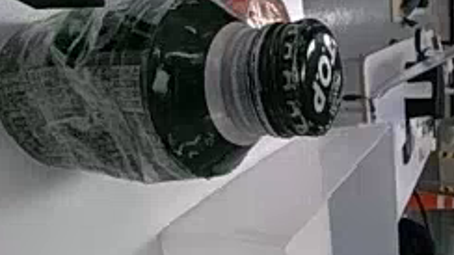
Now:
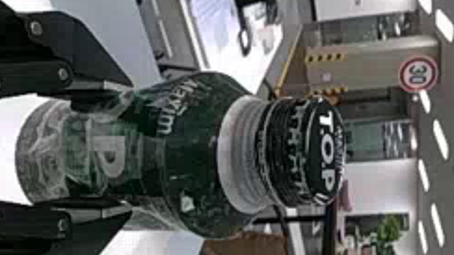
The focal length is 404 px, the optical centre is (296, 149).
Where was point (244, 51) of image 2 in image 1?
[405, 159]
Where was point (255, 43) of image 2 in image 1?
[414, 151]
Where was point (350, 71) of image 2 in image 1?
out of view
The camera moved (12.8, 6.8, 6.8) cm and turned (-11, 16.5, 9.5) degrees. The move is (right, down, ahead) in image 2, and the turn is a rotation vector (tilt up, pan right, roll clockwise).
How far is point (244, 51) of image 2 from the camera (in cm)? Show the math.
Match in image 1: (405, 159)
Lens distortion: small
Corrected for the turn = (405, 159) rotated by (11, -16.5, -9.5) degrees = (281, 73)
Disparity in x = 281 − 244 = 37 px
Pixels from centre = 281 − 296 = -15 px
Depth = (focal length × move right − pixels from centre × move ahead) / disparity = (404 × 12.8 − (-15) × 6.8) / 37 = (5171.2 − (-102)) / 37 = 5273.2 / 37 = 142.5 cm
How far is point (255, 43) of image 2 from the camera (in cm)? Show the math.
Match in image 1: (414, 151)
Lens distortion: small
Corrected for the turn = (414, 151) rotated by (11, -16.5, -9.5) degrees = (288, 64)
Disparity in x = 288 − 255 = 33 px
Pixels from centre = 288 − 296 = -8 px
Depth = (focal length × move right − pixels from centre × move ahead) / disparity = (404 × 12.8 − (-8) × 6.8) / 33 = (5171.2 − (-54.4)) / 33 = 5225.6 / 33 = 158.4 cm
